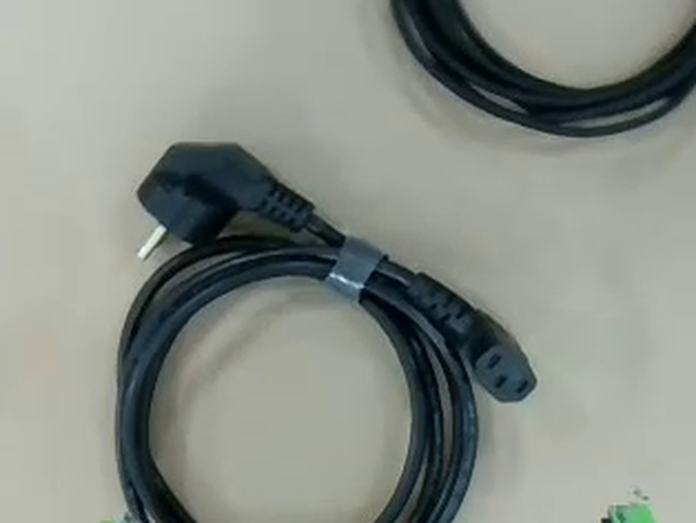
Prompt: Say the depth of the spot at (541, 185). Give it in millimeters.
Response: 310 millimeters or so.

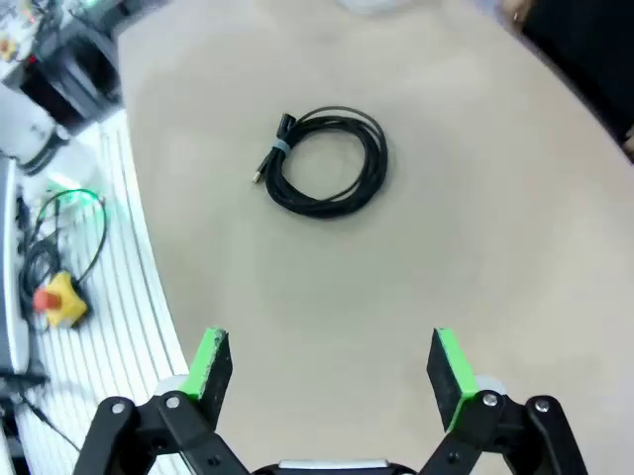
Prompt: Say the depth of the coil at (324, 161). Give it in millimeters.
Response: 403 millimeters or so.

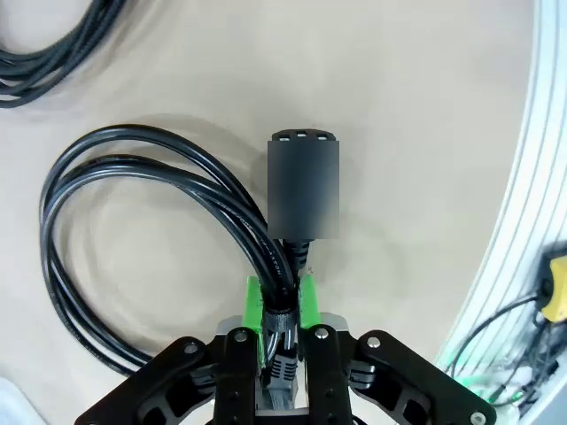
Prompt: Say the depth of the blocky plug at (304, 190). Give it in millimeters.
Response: 114 millimeters or so.

